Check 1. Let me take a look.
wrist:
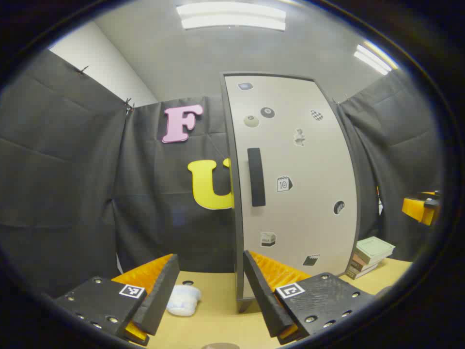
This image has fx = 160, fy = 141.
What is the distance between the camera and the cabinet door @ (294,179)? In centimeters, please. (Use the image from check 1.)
about 38.8 cm

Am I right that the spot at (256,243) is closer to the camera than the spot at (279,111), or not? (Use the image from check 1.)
yep

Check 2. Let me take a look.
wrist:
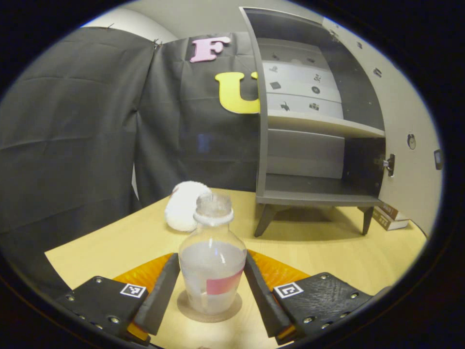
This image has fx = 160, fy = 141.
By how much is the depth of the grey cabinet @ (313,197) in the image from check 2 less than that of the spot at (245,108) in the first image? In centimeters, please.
7.8 cm

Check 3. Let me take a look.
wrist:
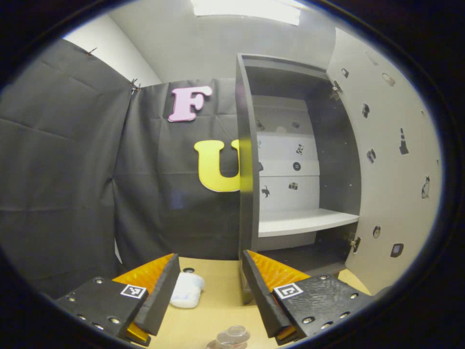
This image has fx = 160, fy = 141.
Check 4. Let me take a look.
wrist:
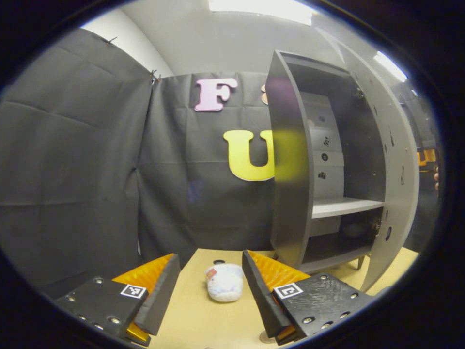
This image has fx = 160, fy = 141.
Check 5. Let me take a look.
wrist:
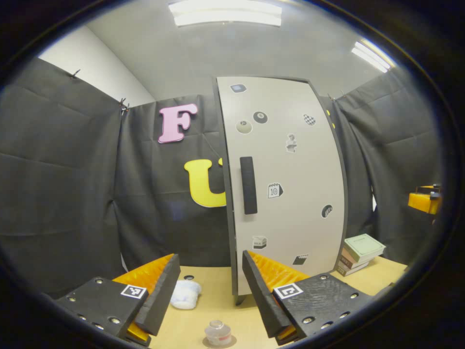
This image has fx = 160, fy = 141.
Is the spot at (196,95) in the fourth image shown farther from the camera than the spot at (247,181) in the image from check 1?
yep

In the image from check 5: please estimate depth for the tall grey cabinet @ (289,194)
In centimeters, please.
about 41.1 cm

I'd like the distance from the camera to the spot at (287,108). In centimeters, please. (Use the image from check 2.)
about 57.0 cm

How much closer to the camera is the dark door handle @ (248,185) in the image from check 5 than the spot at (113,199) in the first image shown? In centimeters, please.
40.6 cm

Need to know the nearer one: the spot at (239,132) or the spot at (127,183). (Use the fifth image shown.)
the spot at (239,132)

